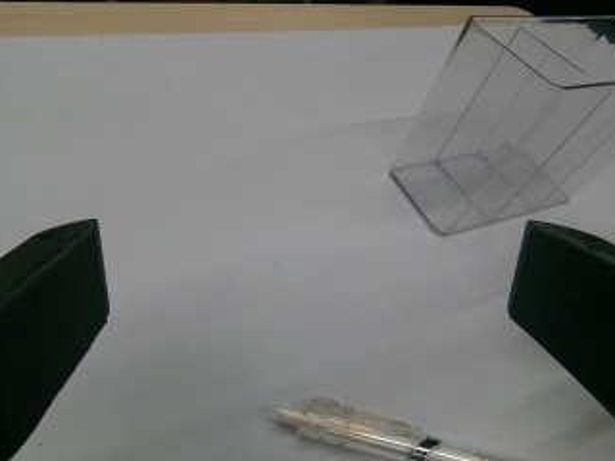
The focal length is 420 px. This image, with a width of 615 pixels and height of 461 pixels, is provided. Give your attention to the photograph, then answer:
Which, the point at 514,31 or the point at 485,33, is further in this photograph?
the point at 514,31

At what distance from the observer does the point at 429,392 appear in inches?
7.46

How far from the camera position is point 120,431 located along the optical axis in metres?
0.150

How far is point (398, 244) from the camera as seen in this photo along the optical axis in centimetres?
24.1

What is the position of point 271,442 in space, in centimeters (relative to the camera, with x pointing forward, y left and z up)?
(16.0, 1.4, -8.2)

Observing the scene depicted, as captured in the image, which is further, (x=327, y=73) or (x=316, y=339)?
(x=327, y=73)

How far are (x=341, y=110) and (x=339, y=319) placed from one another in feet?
0.571

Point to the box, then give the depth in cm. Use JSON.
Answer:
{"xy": [516, 123], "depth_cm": 19.5}

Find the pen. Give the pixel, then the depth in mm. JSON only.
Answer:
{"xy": [364, 433], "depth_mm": 166}

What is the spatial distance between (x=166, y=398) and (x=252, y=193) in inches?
4.75

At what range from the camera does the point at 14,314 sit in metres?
0.060

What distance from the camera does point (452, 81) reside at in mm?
220

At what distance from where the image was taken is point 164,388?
16.3cm

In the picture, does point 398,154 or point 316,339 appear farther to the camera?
point 398,154

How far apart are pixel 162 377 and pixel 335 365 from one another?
74 millimetres

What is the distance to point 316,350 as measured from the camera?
0.620ft

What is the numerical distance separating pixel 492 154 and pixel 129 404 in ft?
0.649

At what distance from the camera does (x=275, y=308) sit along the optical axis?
19.8 centimetres

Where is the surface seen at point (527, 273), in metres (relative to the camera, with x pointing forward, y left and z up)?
(0.093, -0.047, -0.009)
